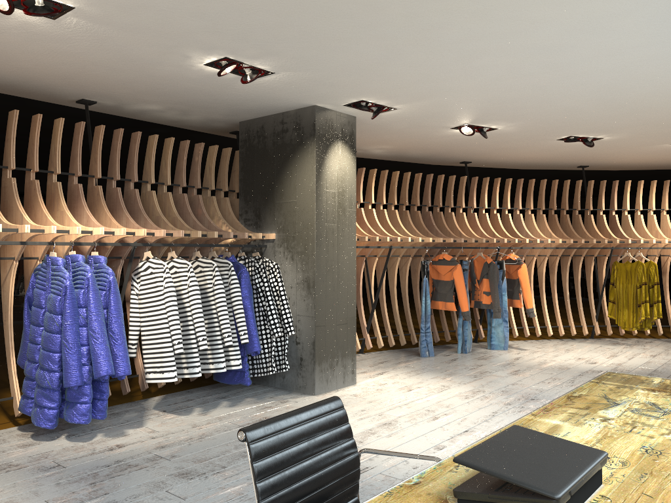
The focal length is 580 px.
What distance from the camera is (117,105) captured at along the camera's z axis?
18.4 ft

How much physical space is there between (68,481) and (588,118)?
571cm

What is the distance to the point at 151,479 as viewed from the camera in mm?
3486

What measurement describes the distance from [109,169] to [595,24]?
4.23m

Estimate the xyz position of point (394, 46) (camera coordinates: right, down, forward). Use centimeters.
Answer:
(41, -134, 399)

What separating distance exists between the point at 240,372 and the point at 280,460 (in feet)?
12.7

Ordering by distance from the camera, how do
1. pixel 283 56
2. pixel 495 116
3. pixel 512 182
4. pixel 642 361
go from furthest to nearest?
1. pixel 512 182
2. pixel 642 361
3. pixel 495 116
4. pixel 283 56

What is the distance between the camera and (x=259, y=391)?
5.66 meters

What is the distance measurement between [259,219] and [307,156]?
90 centimetres

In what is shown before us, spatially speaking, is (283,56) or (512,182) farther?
(512,182)

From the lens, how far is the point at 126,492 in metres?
3.29

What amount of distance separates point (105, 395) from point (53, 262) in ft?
3.48

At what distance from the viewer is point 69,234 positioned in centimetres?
447

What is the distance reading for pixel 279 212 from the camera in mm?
5868

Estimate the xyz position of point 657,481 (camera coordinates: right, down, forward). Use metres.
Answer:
(0.86, 0.64, 1.55)

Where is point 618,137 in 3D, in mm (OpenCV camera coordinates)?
(3493, -1278, 7162)

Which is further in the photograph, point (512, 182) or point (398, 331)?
point (512, 182)

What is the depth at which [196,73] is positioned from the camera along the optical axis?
458cm

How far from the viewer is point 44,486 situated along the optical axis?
3.38 meters

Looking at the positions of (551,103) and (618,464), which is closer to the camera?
(618,464)

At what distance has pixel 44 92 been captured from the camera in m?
5.15

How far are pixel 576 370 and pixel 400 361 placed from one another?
2060 mm

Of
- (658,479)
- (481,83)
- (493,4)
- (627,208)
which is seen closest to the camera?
(658,479)
